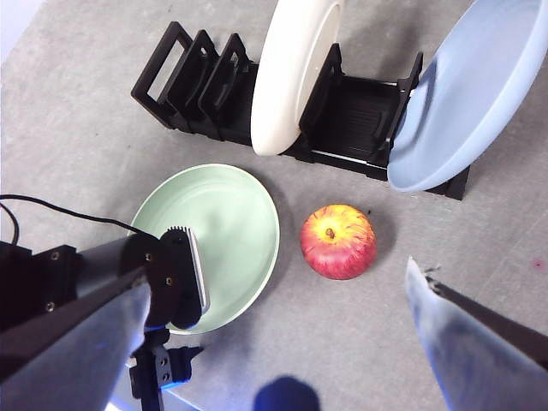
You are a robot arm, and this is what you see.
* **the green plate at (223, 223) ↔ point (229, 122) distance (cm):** 14.1
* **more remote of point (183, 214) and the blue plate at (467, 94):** point (183, 214)
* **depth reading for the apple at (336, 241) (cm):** 35.4
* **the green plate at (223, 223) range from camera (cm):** 47.2
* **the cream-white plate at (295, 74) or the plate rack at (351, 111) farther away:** plate rack
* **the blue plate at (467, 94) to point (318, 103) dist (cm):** 14.9
